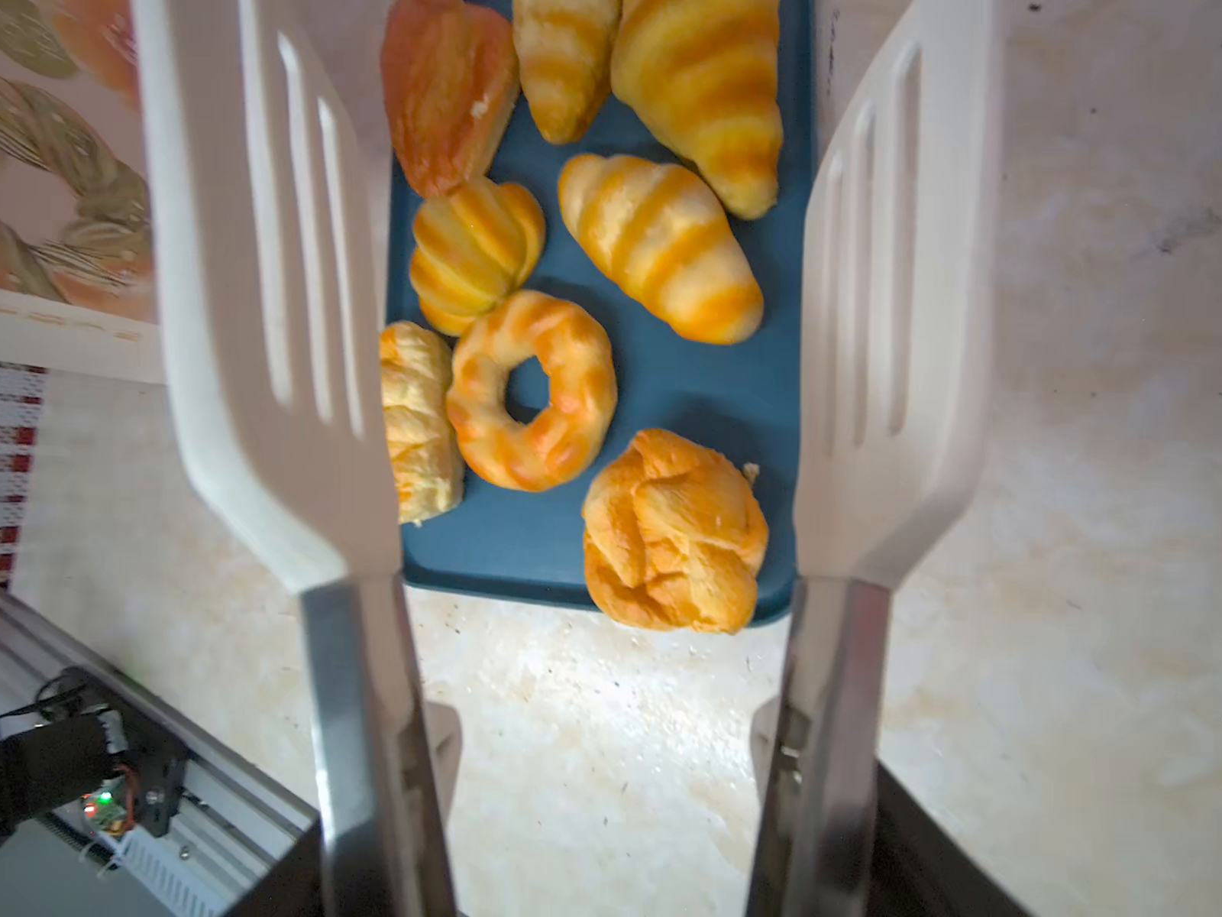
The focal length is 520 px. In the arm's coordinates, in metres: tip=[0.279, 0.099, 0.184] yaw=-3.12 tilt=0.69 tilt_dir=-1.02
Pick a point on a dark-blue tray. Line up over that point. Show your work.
Dark-blue tray: pixel (502, 549)
Going straight down, the gripper lands at: (726, 610)
Error right in the picture ≈ -0.140 m
Error up in the picture ≈ 0.018 m
Picture right, in the arm's axes = (cos(yaw), sin(yaw)) = (cos(-3.12), sin(-3.12)) = (-1.000, -0.022)
Picture up, in the arm's axes = (-sin(yaw), cos(yaw)) = (0.022, -1.000)
Move = error right × picture right + error up × picture up = -0.140 × (-1.000, -0.022) + 0.018 × (0.022, -1.000) = (0.140, -0.015) m
Target = tip + move = (0.279, 0.099) + (0.140, -0.015) = (0.419, 0.084) m
Distance to move = √(0.140² + (-0.015)²) = 0.141 m
Lined up already (within 0.02 m)? 0.141 ≥ 0.02, so no
